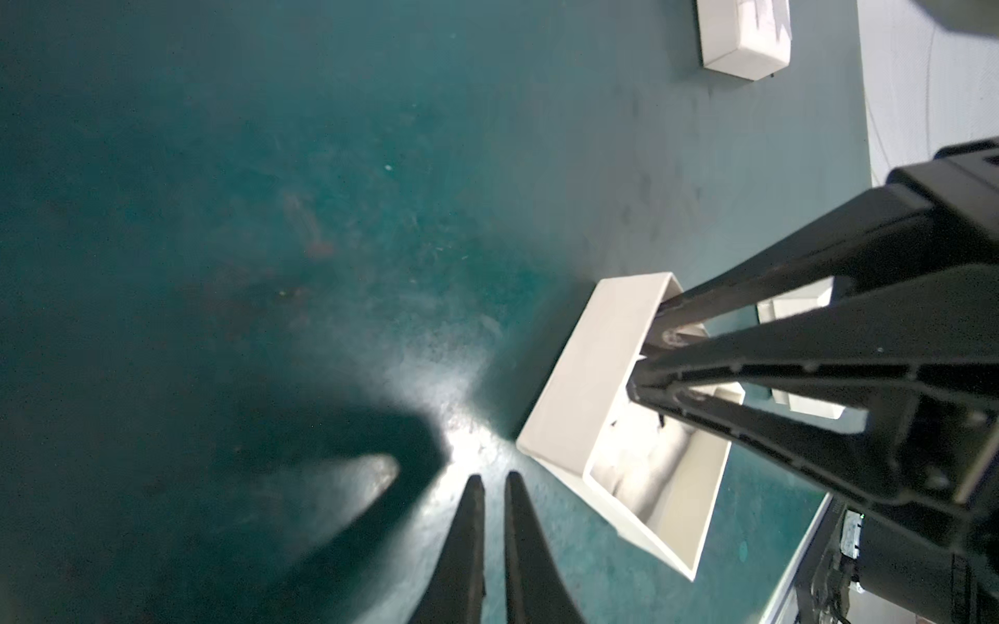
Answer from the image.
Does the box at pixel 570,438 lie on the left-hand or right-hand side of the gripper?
right

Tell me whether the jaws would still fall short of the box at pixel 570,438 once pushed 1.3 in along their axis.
no

